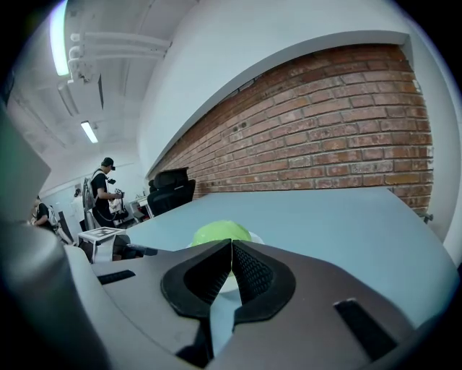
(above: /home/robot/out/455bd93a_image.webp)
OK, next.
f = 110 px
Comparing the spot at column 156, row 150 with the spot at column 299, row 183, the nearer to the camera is the spot at column 299, row 183.
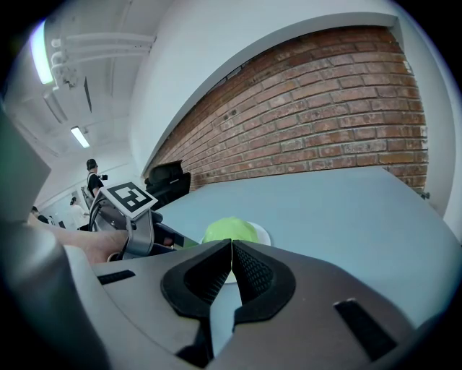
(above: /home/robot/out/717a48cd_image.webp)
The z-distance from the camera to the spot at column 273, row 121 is 482 mm.
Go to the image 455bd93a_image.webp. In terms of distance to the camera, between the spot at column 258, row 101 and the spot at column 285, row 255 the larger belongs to the spot at column 258, row 101.
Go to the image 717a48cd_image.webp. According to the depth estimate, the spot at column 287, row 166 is 524 mm from the camera.
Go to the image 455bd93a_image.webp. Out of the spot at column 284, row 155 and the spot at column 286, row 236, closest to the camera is the spot at column 286, row 236.
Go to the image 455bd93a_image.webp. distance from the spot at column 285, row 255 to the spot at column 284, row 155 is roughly 541 mm
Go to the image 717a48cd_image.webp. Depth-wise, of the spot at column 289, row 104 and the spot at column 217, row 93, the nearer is the spot at column 289, row 104.
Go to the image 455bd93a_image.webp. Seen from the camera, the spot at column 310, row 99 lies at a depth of 351 mm.
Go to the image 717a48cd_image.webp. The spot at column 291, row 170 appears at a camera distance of 517 mm.
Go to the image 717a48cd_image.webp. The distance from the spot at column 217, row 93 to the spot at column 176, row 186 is 787 mm.
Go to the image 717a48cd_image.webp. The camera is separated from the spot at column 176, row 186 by 888 mm.
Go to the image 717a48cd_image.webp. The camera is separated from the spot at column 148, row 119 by 1118 mm.
